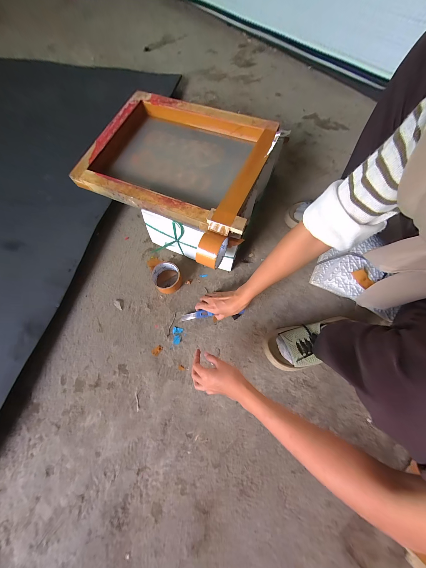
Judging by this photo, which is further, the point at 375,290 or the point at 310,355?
the point at 310,355

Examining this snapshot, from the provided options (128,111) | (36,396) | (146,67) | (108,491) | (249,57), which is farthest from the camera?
(146,67)

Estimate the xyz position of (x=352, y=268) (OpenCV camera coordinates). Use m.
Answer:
(0.330, -0.037, 0.463)

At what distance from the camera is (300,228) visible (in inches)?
12.38

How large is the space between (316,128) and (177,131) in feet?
1.900

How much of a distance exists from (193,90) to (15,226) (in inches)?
37.19

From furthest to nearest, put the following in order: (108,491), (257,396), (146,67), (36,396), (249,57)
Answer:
1. (146,67)
2. (249,57)
3. (36,396)
4. (108,491)
5. (257,396)

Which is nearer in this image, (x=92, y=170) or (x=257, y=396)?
(x=257, y=396)

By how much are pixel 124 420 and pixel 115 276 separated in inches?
15.18

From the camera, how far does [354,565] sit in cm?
37.5

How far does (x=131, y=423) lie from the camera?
47.2 centimetres

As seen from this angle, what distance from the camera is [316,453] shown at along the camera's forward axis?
0.799ft

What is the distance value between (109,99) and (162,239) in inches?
42.50

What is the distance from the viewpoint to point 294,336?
0.477 meters

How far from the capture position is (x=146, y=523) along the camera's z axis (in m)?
0.417

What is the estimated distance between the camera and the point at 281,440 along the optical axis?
0.282 meters

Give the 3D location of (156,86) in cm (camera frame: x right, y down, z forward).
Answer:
(-27.3, -94.6, 94.3)

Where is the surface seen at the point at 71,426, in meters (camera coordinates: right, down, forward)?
(-0.345, 0.347, 0.480)

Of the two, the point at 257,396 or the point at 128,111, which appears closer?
the point at 257,396

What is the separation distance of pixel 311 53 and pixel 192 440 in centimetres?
161.0

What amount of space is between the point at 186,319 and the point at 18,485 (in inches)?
20.50

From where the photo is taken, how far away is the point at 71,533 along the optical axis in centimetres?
40.9

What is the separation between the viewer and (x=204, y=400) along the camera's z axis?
486 millimetres
